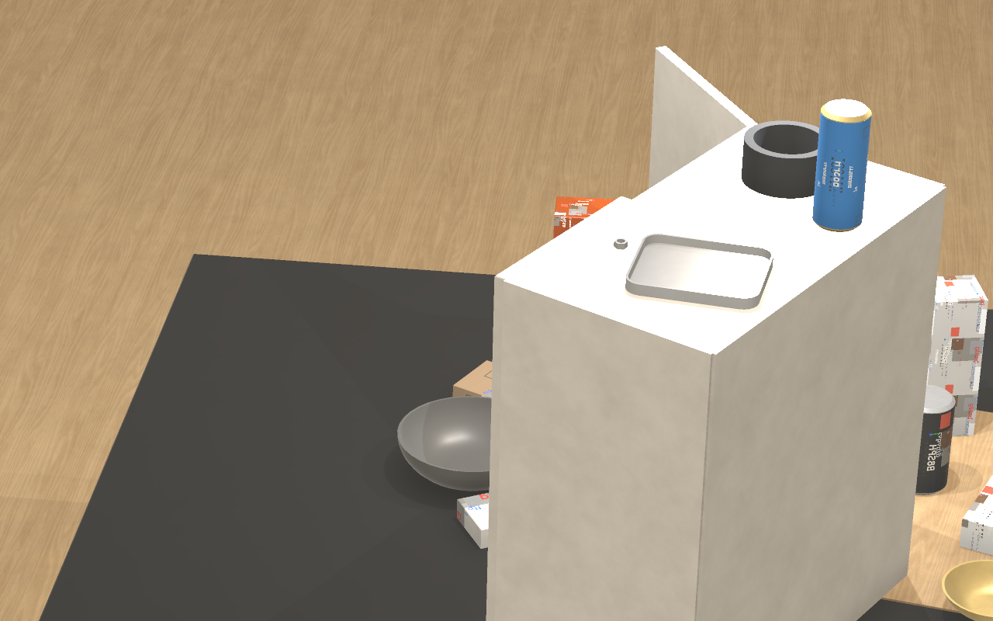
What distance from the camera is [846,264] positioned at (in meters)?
3.27

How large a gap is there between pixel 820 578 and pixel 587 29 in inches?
135.29

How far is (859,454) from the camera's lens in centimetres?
344.0

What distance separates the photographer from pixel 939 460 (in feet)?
12.45

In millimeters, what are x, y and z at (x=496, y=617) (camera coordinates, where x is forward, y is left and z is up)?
(3398, 0, -333)

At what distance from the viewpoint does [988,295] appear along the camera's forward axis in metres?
5.73

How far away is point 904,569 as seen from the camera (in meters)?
3.65

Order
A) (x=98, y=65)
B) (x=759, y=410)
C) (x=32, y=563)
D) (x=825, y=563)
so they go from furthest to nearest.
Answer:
(x=98, y=65) > (x=32, y=563) > (x=825, y=563) > (x=759, y=410)

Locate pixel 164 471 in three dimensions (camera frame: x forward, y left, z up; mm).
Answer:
(3832, 406, -197)

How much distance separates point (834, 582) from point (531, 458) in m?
0.43

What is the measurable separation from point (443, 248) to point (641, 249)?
102.59 inches

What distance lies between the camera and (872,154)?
20.486ft

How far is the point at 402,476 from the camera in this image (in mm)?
3834

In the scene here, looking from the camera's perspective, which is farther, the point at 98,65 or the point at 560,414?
the point at 98,65

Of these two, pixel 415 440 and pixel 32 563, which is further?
pixel 32 563

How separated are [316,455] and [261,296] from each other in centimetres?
42.4

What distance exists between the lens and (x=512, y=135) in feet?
20.62
